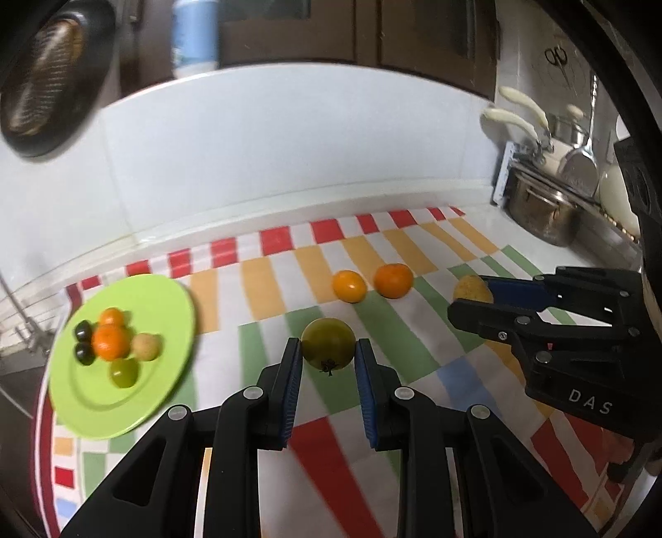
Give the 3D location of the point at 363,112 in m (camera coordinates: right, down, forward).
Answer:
(0.050, -0.239, 0.302)

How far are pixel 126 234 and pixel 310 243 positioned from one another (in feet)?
0.891

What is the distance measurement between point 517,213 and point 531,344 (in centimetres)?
51.3

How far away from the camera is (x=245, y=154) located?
284 millimetres

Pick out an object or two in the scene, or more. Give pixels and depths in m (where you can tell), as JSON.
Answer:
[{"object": "tangerine", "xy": [393, 280], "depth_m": 0.254}, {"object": "small orange tomato", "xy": [350, 286], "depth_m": 0.252}, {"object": "green tomato", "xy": [328, 344], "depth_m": 0.121}, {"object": "lime-green plate", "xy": [157, 298], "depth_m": 0.247}, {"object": "steel pot", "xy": [542, 207]}]

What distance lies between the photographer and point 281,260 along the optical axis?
32.1 centimetres

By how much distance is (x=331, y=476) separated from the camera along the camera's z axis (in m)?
0.137

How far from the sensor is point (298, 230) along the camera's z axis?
0.356 m

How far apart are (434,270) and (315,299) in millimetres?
160

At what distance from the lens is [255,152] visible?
0.287m

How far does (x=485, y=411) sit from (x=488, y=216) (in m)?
0.509

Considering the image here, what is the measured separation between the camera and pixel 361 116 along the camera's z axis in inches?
11.97

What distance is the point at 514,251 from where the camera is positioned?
13.17 inches

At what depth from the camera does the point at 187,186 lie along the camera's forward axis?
27.6 cm

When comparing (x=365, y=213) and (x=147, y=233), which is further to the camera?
(x=365, y=213)

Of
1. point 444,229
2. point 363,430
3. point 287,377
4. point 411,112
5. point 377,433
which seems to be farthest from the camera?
point 444,229

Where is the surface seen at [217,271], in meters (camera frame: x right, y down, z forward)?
(-0.142, -0.013, 0.306)

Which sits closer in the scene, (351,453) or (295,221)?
(351,453)
